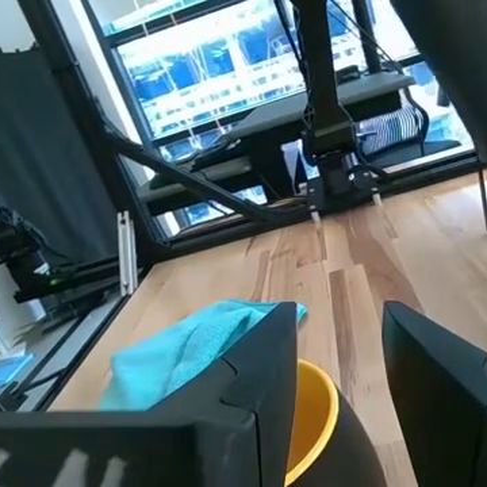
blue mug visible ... no
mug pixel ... (x=309, y=406)
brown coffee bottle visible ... no
